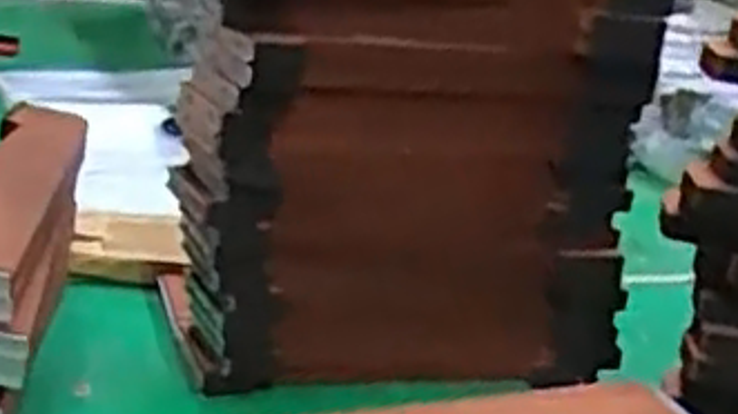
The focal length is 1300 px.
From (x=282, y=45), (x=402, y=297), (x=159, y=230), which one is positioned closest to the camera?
(x=282, y=45)

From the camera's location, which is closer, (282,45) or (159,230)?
(282,45)

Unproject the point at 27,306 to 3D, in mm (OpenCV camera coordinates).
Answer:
(-182, 53, 681)

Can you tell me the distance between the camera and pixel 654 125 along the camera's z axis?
1.490m

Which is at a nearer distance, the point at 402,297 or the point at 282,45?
the point at 282,45

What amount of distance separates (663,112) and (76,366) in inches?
32.11

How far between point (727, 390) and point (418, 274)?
20.6 centimetres

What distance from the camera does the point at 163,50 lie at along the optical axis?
6.187 feet

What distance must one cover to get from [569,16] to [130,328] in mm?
375

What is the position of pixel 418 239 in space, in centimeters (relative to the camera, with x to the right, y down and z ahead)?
(3.2, 2.1, 87.3)

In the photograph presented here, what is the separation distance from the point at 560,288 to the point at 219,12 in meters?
0.310

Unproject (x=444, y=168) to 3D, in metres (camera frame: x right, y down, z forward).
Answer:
(0.048, -0.026, 0.852)

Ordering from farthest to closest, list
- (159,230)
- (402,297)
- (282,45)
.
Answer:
(159,230) > (402,297) > (282,45)

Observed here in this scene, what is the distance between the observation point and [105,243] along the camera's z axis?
998mm

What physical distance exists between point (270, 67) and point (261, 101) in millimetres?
22

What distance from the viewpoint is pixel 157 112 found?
1.344 m

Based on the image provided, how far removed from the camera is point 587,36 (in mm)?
883

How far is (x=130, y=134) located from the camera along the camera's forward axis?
1.290 meters

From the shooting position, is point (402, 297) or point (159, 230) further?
point (159, 230)

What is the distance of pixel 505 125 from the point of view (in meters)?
0.864

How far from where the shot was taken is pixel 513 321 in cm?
92.8

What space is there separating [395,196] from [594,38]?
172mm

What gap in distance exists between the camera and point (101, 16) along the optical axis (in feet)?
6.777
